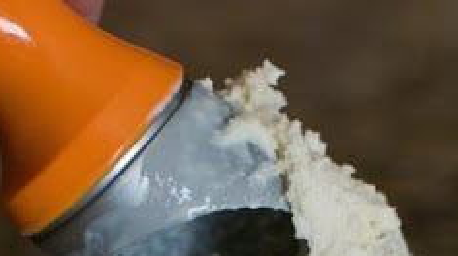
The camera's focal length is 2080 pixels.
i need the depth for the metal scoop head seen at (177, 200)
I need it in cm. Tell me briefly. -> Approximately 32.3 cm.
